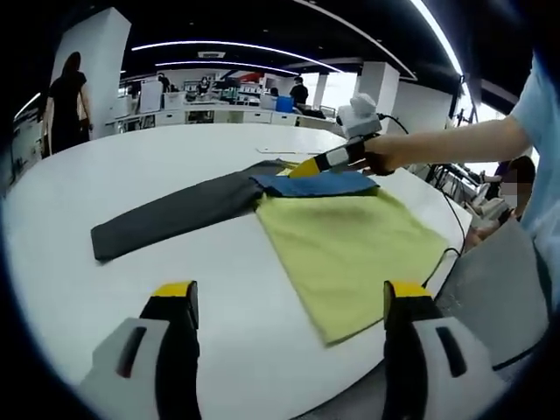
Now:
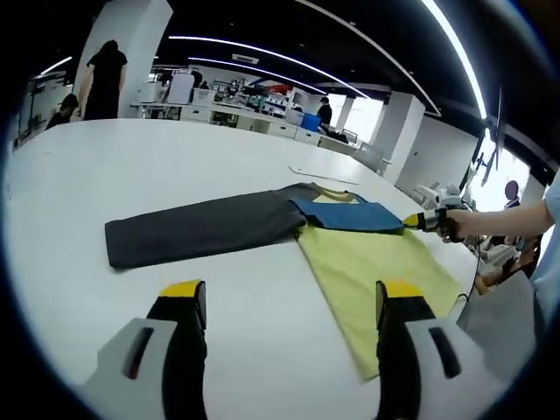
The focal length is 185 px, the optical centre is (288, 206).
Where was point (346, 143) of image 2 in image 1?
[324, 118]
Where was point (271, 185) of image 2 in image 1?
[237, 168]
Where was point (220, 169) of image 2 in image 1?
[190, 163]
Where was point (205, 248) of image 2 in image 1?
[173, 229]
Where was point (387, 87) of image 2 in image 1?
[358, 59]
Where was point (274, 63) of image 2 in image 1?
[241, 53]
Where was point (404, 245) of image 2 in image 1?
[376, 204]
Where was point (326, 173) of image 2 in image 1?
[294, 148]
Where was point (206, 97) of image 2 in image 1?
[176, 99]
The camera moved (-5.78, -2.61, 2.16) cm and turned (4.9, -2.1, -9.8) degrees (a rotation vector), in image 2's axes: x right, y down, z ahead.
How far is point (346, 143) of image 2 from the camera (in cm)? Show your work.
In image 1: (324, 118)
Lens distortion: too large to triangulate
Depth: about 282.9 cm
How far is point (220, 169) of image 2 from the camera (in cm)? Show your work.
In image 1: (190, 163)
Lens distortion: too large to triangulate
Depth: about 42.3 cm
